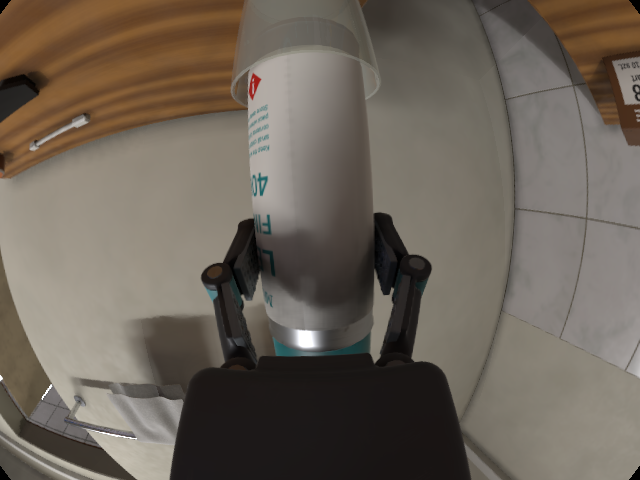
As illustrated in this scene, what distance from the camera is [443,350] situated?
581 millimetres

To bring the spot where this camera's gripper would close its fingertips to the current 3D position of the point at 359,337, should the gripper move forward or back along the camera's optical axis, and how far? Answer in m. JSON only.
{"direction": "back", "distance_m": 0.019}

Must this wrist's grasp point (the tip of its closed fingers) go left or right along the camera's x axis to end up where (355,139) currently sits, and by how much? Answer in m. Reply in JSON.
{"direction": "right", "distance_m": 0.018}

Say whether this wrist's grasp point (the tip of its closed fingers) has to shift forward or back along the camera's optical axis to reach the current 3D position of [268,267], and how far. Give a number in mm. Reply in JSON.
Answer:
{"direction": "back", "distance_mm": 26}

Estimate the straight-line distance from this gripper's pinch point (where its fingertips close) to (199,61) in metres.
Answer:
0.218

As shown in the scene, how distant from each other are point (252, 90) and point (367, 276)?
110 millimetres

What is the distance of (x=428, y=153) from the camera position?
44.8 centimetres

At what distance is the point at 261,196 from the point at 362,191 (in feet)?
0.151

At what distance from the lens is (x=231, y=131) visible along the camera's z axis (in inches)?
13.27

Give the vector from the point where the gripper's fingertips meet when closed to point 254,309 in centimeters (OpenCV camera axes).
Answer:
(-11.5, 12.3, 26.3)

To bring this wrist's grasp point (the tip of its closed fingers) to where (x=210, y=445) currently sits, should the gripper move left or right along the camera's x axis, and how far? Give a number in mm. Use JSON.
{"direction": "left", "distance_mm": 22}

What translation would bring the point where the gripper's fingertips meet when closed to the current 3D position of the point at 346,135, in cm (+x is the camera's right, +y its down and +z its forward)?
(1.4, -4.6, -4.1)

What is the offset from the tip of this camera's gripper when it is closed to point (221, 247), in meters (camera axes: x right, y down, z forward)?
(-0.160, 0.011, 0.229)

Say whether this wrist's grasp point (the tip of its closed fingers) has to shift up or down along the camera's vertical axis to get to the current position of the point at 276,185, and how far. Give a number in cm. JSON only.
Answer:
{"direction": "up", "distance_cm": 2.4}

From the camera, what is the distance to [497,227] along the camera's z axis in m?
0.563

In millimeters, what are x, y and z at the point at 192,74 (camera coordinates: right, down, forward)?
(-140, -182, 188)

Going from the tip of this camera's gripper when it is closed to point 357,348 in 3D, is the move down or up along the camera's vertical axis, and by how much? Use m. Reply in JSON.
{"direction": "down", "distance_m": 0.058}

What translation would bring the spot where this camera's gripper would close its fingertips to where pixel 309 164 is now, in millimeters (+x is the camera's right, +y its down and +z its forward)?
(-2, -32, -43)

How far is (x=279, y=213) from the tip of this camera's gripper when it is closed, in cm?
4.1

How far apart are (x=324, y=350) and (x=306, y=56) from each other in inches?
5.52
